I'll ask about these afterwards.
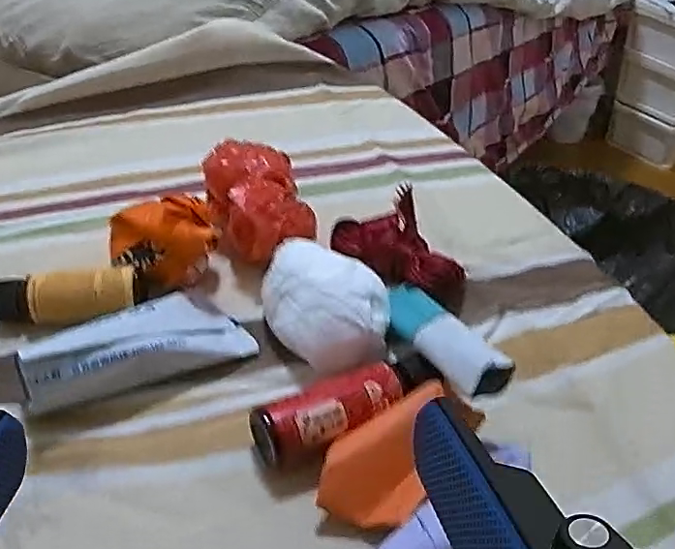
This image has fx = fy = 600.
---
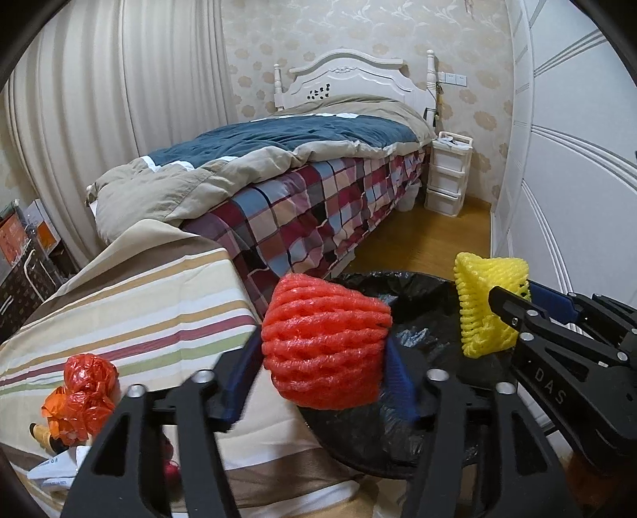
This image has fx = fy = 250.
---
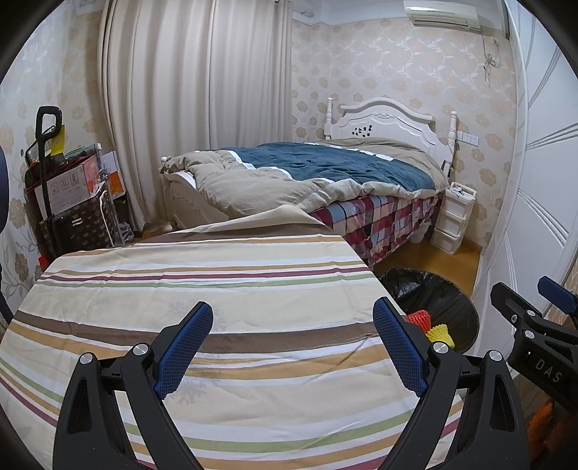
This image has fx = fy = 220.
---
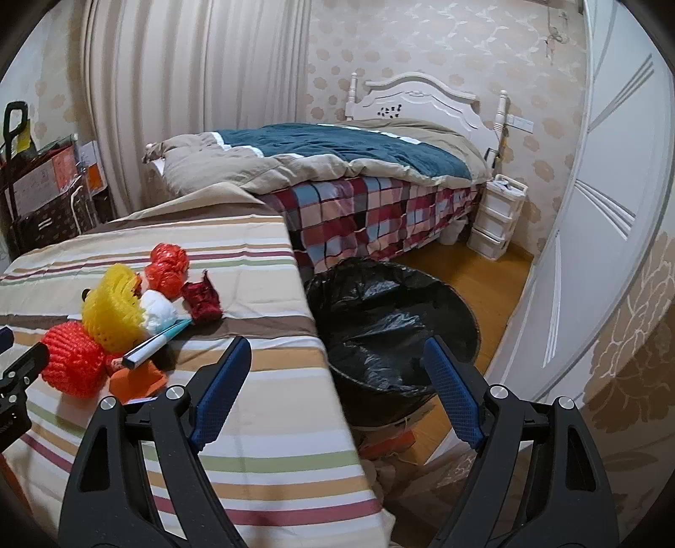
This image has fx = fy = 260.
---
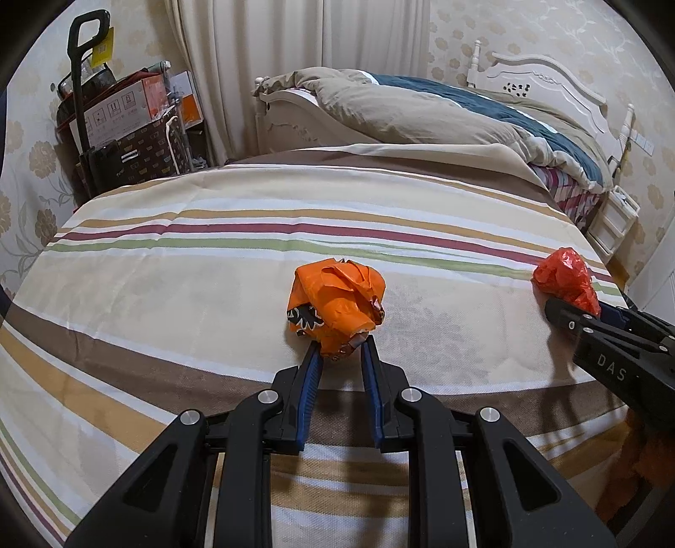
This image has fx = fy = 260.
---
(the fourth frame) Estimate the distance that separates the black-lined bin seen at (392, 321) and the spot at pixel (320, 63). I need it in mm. 2763 mm
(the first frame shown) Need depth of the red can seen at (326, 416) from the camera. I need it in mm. 191 mm
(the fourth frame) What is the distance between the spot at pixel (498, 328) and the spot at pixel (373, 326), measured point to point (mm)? 1032 mm
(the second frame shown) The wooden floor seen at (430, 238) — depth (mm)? 1378 mm
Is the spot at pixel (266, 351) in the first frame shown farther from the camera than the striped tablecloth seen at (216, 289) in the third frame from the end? No
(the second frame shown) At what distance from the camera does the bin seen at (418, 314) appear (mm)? 329 mm
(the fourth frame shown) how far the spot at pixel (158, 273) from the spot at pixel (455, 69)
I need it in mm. 2384 mm
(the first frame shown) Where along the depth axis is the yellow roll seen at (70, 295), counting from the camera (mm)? 231 mm
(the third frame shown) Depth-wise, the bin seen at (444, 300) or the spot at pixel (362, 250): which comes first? The bin seen at (444, 300)
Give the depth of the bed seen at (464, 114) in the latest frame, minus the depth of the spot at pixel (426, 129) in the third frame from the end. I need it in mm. -1278 mm
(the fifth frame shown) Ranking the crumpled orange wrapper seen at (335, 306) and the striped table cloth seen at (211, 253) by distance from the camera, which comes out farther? The striped table cloth
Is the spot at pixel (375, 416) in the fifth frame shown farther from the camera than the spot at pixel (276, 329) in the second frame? No
